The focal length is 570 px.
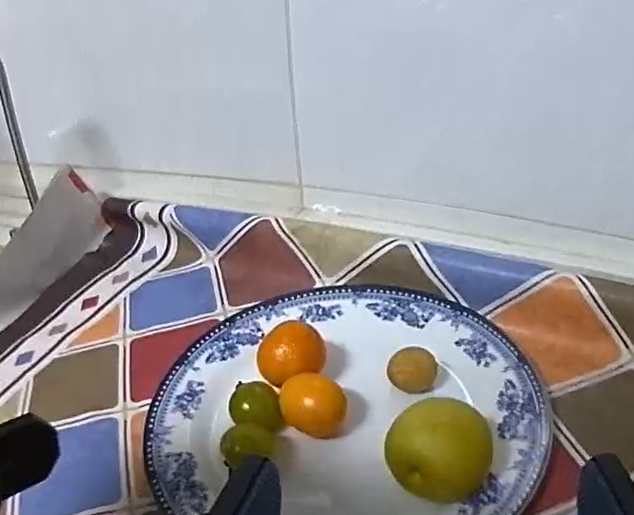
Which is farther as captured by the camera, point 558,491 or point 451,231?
point 451,231

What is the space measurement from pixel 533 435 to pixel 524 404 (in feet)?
0.077

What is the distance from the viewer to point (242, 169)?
452 millimetres

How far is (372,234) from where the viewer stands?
393mm

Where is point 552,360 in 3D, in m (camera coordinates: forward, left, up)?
(0.321, -0.142, -0.062)

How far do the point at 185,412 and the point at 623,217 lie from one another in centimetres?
29.1

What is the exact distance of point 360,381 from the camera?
1.068 ft

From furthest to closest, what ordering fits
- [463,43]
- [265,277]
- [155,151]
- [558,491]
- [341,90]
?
[155,151] → [265,277] → [341,90] → [463,43] → [558,491]

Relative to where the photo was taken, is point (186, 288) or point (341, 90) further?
point (186, 288)

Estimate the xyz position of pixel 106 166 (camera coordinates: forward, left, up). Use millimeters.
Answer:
(530, 209, 90)

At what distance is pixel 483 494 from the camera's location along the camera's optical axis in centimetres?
23.8

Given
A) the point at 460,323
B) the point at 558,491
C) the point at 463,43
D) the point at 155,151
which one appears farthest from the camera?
the point at 155,151

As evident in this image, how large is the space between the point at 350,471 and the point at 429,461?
56mm

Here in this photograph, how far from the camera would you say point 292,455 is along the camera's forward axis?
0.283 m

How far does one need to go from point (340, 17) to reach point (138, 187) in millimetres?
256

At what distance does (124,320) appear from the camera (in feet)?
1.346

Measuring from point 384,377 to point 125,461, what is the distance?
15.9 cm

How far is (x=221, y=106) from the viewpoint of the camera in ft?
1.410

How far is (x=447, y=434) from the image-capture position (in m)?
0.231

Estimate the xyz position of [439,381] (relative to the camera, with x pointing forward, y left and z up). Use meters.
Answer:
(0.315, -0.069, -0.071)

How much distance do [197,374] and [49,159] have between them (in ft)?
1.221

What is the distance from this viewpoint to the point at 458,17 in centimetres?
31.3

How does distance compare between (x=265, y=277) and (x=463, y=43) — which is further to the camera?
(x=265, y=277)
